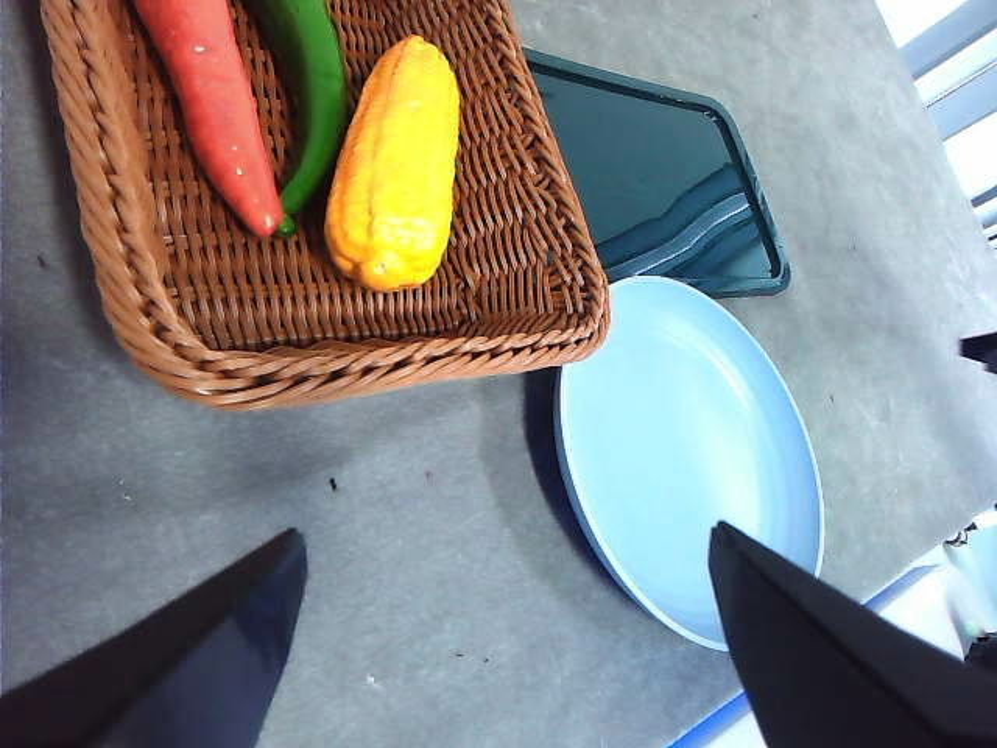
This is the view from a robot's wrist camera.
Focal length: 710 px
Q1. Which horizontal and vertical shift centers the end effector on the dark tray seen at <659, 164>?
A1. 0.102 m to the right / 0.036 m up

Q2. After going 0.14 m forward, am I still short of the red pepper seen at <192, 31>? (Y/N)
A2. Y

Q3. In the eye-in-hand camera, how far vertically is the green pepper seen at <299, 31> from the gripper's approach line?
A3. 0.101 m up

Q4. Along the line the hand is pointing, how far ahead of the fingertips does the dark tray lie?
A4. 0.404 m

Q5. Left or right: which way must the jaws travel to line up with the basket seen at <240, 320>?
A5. Left

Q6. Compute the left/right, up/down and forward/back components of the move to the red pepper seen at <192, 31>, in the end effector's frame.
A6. 0.118 m to the left / 0.098 m up / 0.186 m forward

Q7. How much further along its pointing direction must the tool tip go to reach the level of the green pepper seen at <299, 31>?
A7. 0.223 m

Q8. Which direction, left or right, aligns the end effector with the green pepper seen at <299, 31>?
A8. Left

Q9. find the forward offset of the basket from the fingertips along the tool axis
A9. 0.155 m

